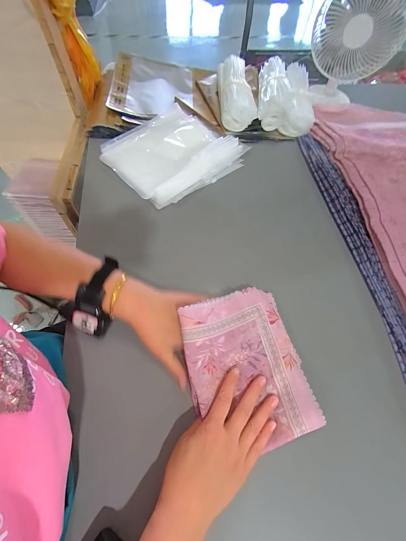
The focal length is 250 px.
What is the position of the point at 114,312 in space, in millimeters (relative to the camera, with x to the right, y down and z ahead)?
(-124, 59, 347)

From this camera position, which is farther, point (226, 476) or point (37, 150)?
point (37, 150)

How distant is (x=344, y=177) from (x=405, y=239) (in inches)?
6.82

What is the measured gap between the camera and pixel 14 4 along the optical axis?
439mm

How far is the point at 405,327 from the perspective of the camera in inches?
15.30

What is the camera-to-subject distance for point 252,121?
596mm

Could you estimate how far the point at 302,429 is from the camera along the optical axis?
1.041 feet

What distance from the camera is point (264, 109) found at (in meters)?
0.56

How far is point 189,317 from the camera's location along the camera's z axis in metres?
0.34

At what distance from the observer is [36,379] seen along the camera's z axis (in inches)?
9.21

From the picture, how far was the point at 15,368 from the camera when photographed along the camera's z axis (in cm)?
21.1

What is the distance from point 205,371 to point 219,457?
0.10 metres

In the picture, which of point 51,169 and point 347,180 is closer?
point 347,180

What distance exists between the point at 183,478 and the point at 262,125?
0.69m

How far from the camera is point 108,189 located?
1.732 ft

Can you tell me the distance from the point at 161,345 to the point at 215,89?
0.70 m

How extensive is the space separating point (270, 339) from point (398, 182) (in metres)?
0.44

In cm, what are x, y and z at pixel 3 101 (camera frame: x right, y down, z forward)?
(-48.9, -41.5, 60.5)

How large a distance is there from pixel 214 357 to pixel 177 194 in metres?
0.32

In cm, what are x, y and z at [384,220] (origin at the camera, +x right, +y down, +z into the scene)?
(33.2, -9.1, 45.3)

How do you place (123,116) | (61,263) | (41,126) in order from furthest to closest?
1. (41,126)
2. (123,116)
3. (61,263)

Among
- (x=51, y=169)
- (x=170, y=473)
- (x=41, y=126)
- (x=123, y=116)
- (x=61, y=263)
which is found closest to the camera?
(x=170, y=473)

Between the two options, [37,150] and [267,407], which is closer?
[267,407]
